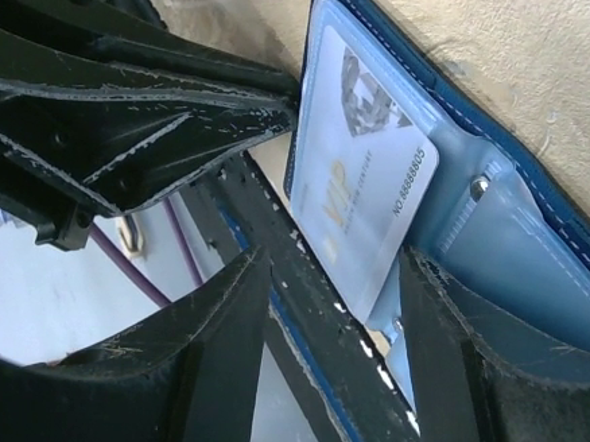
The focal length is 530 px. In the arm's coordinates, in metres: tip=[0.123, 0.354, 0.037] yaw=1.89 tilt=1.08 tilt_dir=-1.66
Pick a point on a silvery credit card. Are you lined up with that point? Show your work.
Silvery credit card: at (367, 165)
Going straight down, the gripper lands at: (378, 241)
Gap right in the image ≈ -0.006 m
Gap up in the image ≈ 0.023 m
Image right, in the arm's axes = (cos(yaw), sin(yaw)) = (cos(1.89), sin(1.89)) = (-0.314, 0.949)
Image up, in the arm's axes = (-sin(yaw), cos(yaw)) = (-0.949, -0.314)
Move = gap right · image right + gap up · image up = -0.006 · (-0.314, 0.949) + 0.023 · (-0.949, -0.314) = (-0.020, -0.013) m
Target = tip + move = (0.123, 0.354) + (-0.020, -0.013) = (0.103, 0.341) m
Length of the move = √((-0.020)² + (-0.013)²) = 0.024 m
Lined up (within 0.02 m)? 0.024 ≥ 0.02, so no
